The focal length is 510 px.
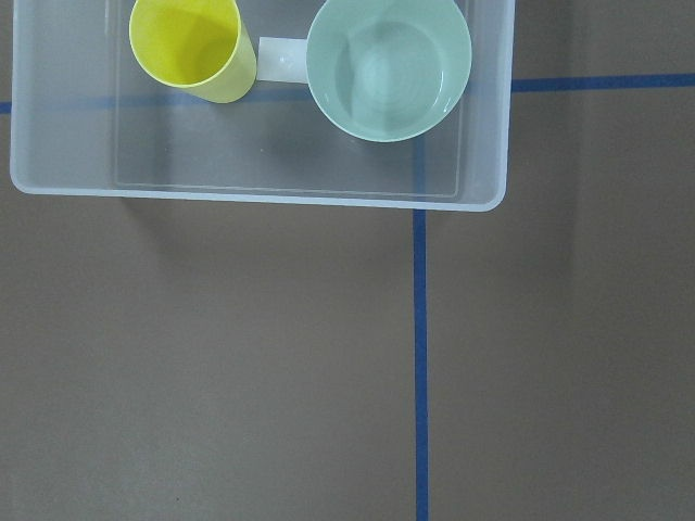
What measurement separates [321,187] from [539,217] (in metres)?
0.177

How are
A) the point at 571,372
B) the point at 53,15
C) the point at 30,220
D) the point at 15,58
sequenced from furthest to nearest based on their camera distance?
the point at 30,220 → the point at 571,372 → the point at 53,15 → the point at 15,58

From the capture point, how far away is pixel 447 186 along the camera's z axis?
409mm

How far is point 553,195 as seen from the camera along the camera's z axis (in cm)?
40.3

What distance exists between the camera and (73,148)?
0.389 m

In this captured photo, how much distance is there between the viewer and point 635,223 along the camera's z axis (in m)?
0.399

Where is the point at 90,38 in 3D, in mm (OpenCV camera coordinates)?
(-205, -179, 400)

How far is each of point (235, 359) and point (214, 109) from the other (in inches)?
8.34

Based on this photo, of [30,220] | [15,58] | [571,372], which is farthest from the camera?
[30,220]

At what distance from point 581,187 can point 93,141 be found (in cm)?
39.4

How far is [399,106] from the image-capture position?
1.334 feet

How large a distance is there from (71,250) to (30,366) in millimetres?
111

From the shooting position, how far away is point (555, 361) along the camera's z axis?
1.344ft

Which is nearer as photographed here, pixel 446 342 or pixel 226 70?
pixel 226 70

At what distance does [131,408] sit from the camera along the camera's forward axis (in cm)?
44.1

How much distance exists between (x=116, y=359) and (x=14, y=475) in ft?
0.486

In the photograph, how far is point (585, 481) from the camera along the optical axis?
16.26 inches

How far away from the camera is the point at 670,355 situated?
1.319 feet

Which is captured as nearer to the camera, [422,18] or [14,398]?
[422,18]

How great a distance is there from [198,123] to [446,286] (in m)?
0.247

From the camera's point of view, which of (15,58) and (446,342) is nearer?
(15,58)

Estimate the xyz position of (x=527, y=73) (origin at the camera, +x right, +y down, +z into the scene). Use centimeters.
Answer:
(14.2, -15.1, 40.0)

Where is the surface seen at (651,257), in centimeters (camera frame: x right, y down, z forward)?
(24.0, -0.5, 39.9)
